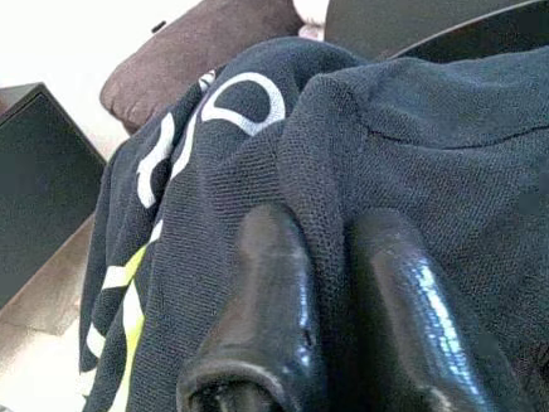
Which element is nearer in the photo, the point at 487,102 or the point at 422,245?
the point at 422,245

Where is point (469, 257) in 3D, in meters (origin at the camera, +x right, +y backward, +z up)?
(0.039, -0.102, -0.011)

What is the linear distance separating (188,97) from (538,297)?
5.00 inches

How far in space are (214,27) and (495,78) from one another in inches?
35.31

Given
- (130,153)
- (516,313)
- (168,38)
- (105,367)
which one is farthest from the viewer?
(168,38)

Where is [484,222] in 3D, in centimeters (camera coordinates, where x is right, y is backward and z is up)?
(4.3, -10.4, -0.3)

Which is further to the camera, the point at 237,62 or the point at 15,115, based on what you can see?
the point at 15,115

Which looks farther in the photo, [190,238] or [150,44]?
[150,44]

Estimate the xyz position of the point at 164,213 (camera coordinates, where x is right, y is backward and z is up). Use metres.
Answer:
(-0.030, -0.136, -0.002)

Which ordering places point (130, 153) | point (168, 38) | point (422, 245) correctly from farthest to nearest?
point (168, 38)
point (130, 153)
point (422, 245)

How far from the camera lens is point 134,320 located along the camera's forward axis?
143 millimetres

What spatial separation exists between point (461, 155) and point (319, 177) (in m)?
0.039

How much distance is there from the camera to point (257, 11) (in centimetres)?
98.4

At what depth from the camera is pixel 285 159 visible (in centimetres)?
10.2

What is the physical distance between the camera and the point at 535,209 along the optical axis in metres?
0.106

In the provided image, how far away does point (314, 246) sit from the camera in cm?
8.3

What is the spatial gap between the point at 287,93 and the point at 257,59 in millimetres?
17

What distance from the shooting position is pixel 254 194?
0.109m

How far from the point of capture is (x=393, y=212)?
0.292 feet

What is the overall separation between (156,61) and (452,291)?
3.115 feet

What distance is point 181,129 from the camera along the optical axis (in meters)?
0.176

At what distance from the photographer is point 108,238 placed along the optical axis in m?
0.195

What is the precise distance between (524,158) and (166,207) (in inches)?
3.51
